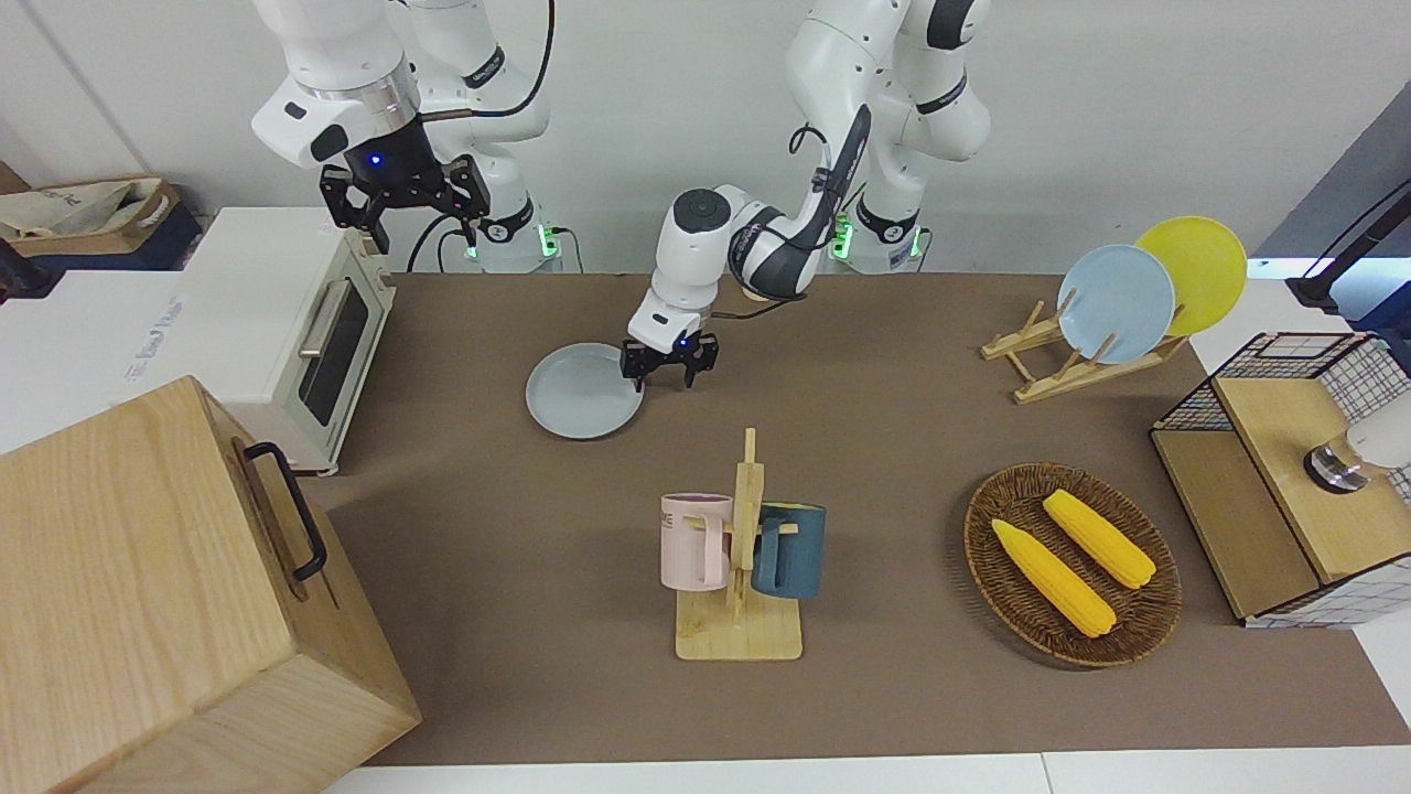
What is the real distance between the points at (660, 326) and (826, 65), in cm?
37.2
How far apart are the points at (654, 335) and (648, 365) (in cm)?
13.6
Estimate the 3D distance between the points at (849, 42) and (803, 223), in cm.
21.1
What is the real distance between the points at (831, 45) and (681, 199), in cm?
25.1
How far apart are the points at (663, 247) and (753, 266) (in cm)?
12.0
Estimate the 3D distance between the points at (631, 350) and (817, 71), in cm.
43.7
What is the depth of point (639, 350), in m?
0.984
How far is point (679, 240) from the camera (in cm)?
80.2
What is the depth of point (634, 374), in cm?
102.4
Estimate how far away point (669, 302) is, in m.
0.880
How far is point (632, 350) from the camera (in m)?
0.976
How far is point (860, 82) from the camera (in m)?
0.815
